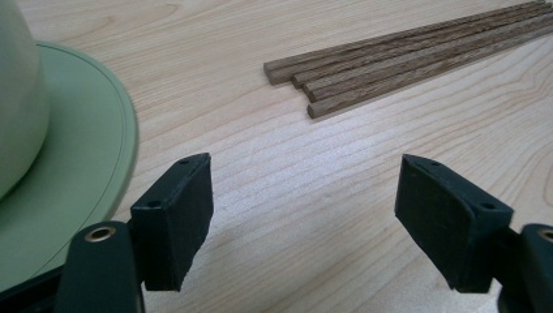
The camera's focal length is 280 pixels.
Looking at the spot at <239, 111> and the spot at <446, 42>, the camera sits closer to the spot at <239, 111>.
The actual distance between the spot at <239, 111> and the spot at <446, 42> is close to 0.152 m.
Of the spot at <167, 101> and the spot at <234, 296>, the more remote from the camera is the spot at <167, 101>.
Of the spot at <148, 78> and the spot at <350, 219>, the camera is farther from the spot at <148, 78>.
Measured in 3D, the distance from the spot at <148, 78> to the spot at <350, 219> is 0.131 m.
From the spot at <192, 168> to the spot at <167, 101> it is 0.084 m.
